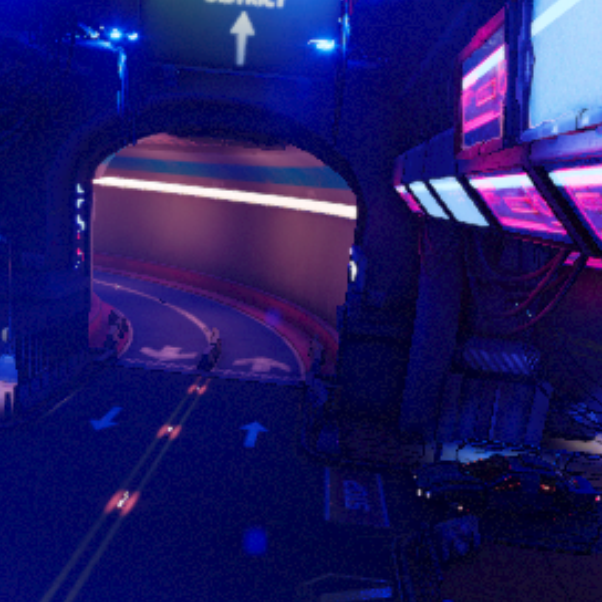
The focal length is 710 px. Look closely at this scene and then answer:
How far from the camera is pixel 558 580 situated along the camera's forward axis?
57.3 feet

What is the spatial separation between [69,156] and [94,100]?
2922 mm

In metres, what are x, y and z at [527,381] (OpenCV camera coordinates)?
(8.71, 3.29, 27.64)

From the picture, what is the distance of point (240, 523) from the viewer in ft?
62.2

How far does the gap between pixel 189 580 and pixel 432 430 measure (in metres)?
14.1

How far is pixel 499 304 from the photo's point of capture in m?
27.6

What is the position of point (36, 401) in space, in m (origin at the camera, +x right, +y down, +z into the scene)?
(-10.19, 3.95, 26.46)

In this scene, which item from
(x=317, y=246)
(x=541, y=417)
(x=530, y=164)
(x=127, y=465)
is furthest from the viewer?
(x=317, y=246)

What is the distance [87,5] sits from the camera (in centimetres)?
2860

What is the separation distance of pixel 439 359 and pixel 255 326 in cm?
2277

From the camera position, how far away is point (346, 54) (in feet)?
52.1

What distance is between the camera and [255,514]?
19631mm

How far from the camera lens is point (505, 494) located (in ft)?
67.8

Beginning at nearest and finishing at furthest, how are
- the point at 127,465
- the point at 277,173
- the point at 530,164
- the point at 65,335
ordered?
the point at 530,164 → the point at 127,465 → the point at 65,335 → the point at 277,173

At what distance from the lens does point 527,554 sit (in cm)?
1874

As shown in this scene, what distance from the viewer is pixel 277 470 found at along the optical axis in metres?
23.2

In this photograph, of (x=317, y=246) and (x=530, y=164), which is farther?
(x=317, y=246)

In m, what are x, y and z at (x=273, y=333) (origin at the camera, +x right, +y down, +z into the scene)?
(-1.89, 2.37, 46.64)

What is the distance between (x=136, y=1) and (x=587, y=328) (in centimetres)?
2218

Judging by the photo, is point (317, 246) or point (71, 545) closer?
point (71, 545)

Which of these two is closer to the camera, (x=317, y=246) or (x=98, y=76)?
(x=98, y=76)

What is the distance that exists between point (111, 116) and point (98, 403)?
11819 mm

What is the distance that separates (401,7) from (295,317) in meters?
34.1
